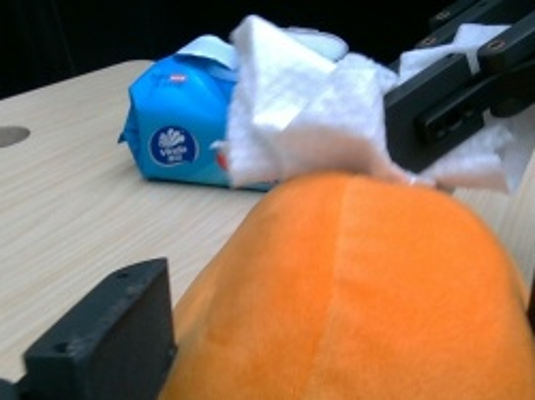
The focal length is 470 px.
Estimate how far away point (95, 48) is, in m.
1.342
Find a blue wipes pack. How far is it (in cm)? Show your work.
Position in the image: (180, 95)
Edge pixels: (172, 179), (183, 47)
Size in pixels = √((183 − 172)² + (179 − 47)²) = 132 px
Real size ≈ 9.4 cm
Depth = focal length × real size / size in pixels = 470 × 9.4 / 132 = 33.5 cm
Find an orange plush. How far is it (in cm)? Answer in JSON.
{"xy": [356, 398], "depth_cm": 7.3}
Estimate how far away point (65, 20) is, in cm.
130.4
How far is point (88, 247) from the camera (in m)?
0.279
